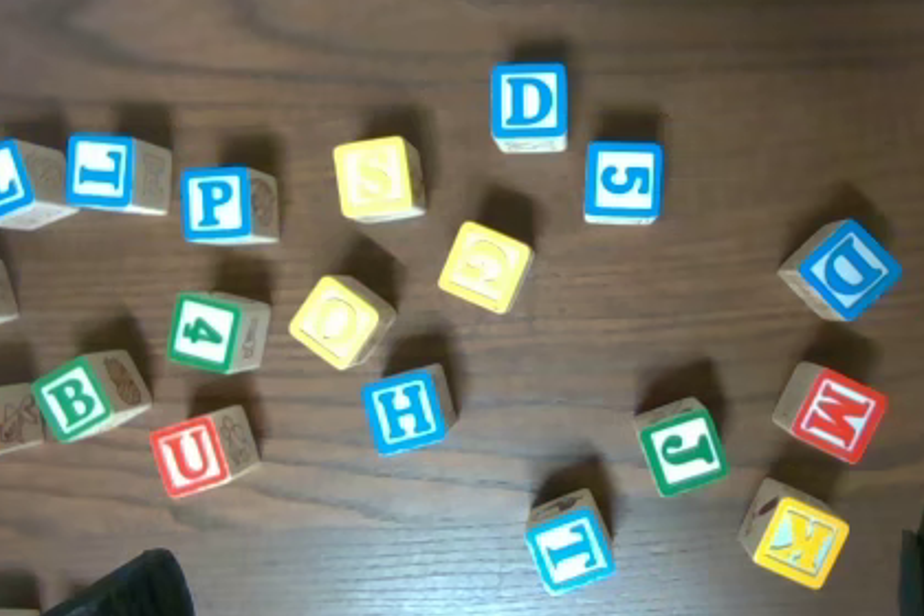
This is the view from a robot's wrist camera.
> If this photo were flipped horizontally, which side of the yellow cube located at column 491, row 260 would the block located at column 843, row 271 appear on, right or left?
left
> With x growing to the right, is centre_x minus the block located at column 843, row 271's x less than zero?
yes
